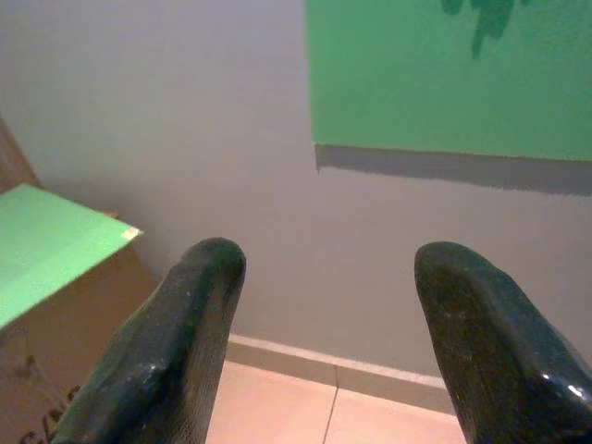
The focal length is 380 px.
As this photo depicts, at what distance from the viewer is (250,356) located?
91.0cm

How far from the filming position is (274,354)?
0.880 meters

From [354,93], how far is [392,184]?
0.142m

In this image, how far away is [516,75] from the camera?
40.1 cm

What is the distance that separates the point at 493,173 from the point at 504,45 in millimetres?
154

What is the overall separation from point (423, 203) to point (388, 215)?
56 mm

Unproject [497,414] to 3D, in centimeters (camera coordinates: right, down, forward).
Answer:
(3.4, 3.2, 6.2)

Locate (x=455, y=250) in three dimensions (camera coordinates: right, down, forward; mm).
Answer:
(38, 7, 89)

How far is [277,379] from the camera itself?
3.016ft

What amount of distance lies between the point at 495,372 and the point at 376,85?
43.5 centimetres

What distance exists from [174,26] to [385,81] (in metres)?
0.290

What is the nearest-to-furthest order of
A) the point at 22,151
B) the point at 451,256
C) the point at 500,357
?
the point at 500,357
the point at 451,256
the point at 22,151

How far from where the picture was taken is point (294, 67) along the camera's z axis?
477 mm

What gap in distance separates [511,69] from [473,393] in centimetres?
43.0

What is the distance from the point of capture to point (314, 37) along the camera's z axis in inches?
17.38

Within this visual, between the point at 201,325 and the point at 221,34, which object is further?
the point at 221,34

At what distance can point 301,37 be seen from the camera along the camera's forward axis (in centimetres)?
45.1

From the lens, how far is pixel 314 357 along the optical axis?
2.808 feet

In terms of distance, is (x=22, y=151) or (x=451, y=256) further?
(x=22, y=151)

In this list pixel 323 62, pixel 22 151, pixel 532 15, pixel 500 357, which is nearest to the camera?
pixel 500 357

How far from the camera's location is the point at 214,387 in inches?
3.43

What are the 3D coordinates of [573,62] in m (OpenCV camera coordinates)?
(0.282, -0.163, 0.380)

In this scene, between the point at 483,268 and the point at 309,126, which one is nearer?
the point at 483,268
